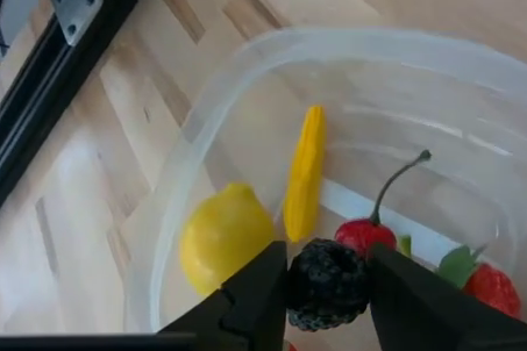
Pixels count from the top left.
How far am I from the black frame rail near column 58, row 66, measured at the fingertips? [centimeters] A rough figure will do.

32 cm

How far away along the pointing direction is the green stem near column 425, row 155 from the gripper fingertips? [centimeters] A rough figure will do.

6 cm

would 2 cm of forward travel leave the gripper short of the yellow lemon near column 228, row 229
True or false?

true

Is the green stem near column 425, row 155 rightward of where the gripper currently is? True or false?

true

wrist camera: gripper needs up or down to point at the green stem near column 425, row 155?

up

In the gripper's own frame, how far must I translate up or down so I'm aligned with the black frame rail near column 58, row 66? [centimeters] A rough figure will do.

up 5 cm

